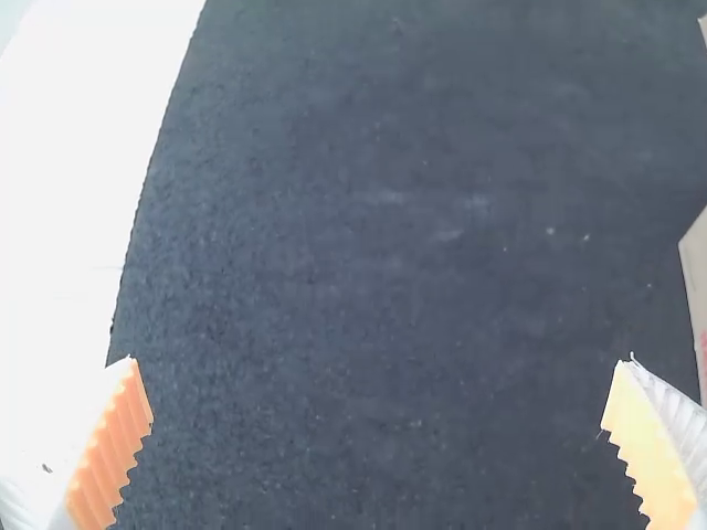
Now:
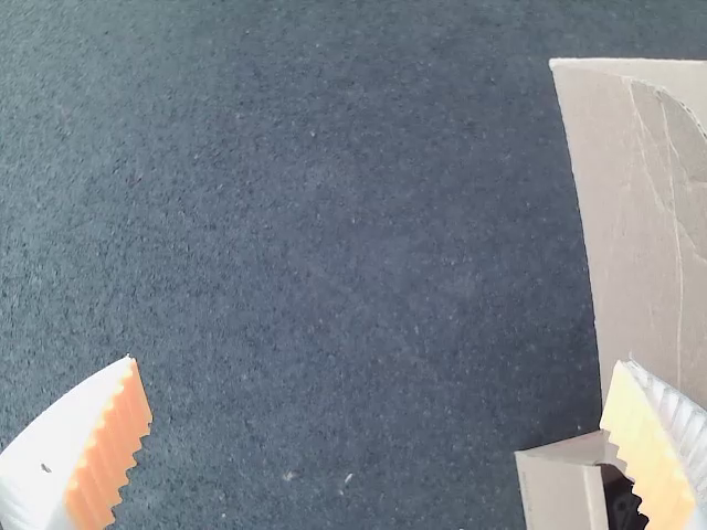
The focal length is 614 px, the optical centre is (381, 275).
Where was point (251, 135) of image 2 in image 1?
[528, 62]
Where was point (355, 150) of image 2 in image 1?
[586, 83]
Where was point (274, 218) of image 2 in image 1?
[544, 102]
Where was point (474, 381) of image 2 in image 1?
[653, 202]
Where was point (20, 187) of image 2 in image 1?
[364, 53]
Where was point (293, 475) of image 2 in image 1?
[553, 230]
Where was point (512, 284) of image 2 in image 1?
[670, 162]
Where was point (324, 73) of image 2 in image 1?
[566, 44]
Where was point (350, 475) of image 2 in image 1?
[587, 236]
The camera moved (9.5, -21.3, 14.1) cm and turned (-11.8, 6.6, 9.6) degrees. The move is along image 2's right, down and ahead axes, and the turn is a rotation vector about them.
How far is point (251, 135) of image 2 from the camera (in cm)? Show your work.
Match in image 1: (528, 62)
Lens distortion: too large to triangulate
Depth ≈ 28.6 cm
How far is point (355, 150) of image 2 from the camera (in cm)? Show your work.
Match in image 1: (586, 83)
Lens distortion: too large to triangulate
Depth ≈ 28.7 cm
